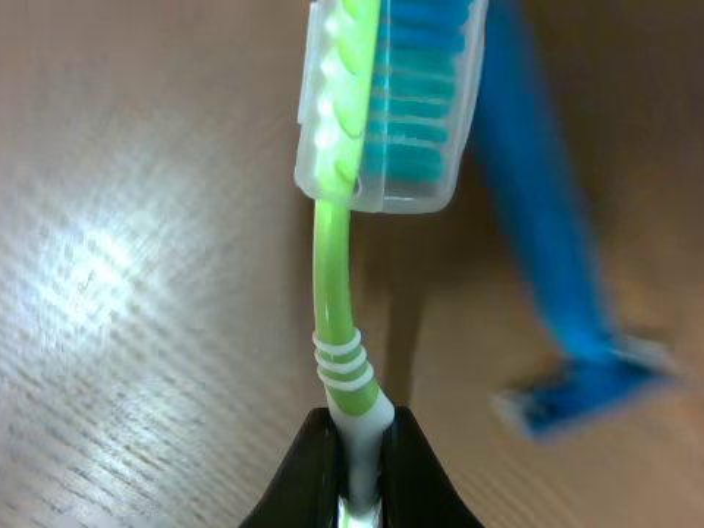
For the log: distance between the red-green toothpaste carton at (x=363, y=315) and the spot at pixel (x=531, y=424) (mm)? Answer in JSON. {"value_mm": null}
